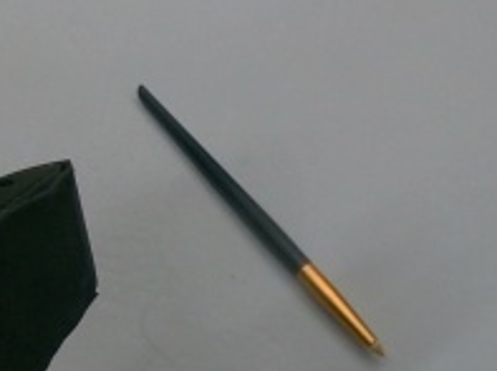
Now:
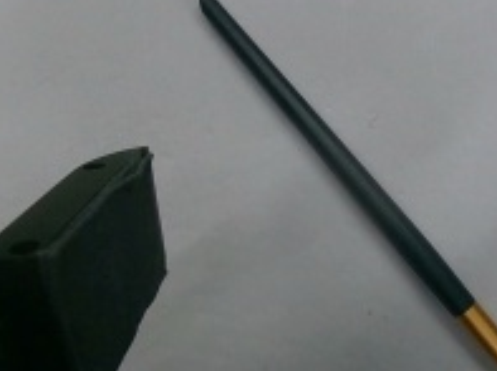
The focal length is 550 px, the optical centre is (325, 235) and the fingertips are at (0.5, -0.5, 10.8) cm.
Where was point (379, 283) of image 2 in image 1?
[242, 257]
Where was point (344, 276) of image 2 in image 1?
[215, 250]
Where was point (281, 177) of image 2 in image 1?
[180, 194]
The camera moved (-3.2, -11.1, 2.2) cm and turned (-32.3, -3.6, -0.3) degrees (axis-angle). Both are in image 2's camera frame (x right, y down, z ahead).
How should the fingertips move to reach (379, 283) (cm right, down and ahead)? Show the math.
In image 1: (242, 257)
Lens distortion: small
With the camera's turn undone = (242, 257) rotated by (32.3, 3.6, 0.3) degrees = (269, -82)
Disparity in y = -82 - 283 = -365 px
Pixels from centre = -82 - 235 = -317 px
Depth = (focal length * move down - pixels from centre * move ahead) / disparity = (550 * (-11.1) - (-317) * 2.2) / (-365) = (-6105 - (-697.4)) / (-365) = -5407.6 / (-365) = 14.8 cm
Right of the camera = (x - centre x) * depth / focal length = (379 - 325) * 14.8 / 550 = 1.5 cm
Down from the camera = (y - centre y) * depth / focal length = (283 - 235) * 14.8 / 550 = 1.3 cm
Offset = (right, down, depth) - fingertips = (1.5, 1.3, 14.8) - (0.5, -0.5, 10.8) = (1.0, 1.8, 4.0) cm
Between the fingers? no
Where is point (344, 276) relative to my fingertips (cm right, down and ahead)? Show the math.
In image 1: (215, 250)
Lens distortion: small
With the camera's turn undone = (215, 250) rotated by (32.3, 3.6, 0.3) degrees = (238, -91)
Disparity in y = -91 - 276 = -367 px
Pixels from centre = -91 - 235 = -326 px
Depth = (focal length * move down - pixels from centre * move ahead) / disparity = (550 * (-11.1) - (-326) * 2.2) / (-367) = (-6105 - (-717.2)) / (-367) = -5387.8 / (-367) = 14.7 cm
Right of the camera = (x - centre x) * depth / focal length = (344 - 325) * 14.7 / 550 = 0.5 cm
Down from the camera = (y - centre y) * depth / focal length = (276 - 235) * 14.7 / 550 = 1.1 cm
Offset = (right, down, depth) - fingertips = (0.5, 1.1, 14.7) - (0.5, -0.5, 10.8) = (0.0, 1.6, 3.9) cm
Between the fingers? no
